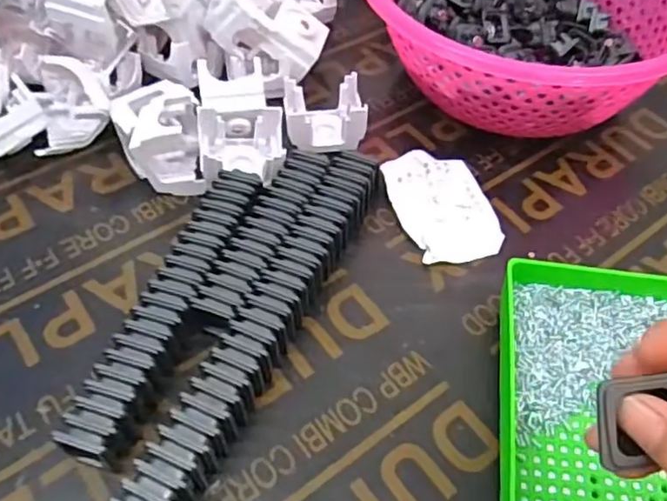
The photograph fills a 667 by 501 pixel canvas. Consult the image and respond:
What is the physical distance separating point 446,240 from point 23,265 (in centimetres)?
26.6

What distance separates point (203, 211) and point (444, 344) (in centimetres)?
16.8

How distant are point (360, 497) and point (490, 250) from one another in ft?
0.577

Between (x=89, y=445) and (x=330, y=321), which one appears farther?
(x=330, y=321)

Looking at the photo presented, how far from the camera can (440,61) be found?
413mm

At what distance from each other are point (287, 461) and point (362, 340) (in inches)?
3.17

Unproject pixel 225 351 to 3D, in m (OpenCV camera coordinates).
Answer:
(-0.056, 0.053, 0.337)

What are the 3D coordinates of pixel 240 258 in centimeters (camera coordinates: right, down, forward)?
(-5.4, 0.5, 37.3)

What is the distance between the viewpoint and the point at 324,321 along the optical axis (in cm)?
37.7

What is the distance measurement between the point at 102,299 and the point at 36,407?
0.070 metres

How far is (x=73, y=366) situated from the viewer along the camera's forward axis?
36.3cm

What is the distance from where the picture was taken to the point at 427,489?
0.315m

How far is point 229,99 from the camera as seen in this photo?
1.423 ft

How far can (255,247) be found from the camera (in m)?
0.377

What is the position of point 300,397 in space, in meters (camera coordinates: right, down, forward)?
(-0.018, 0.081, 0.349)

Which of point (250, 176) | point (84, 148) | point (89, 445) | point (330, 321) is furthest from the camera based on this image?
point (84, 148)

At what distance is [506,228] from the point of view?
41.3cm

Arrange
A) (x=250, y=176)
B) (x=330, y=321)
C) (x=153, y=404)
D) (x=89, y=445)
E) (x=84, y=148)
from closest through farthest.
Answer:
(x=89, y=445) < (x=153, y=404) < (x=330, y=321) < (x=250, y=176) < (x=84, y=148)

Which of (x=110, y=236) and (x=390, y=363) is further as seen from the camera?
(x=110, y=236)

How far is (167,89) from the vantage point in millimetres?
446

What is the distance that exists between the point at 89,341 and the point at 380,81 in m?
0.301

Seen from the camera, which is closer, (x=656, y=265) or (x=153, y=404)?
(x=153, y=404)

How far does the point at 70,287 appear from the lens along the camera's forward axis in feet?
1.297
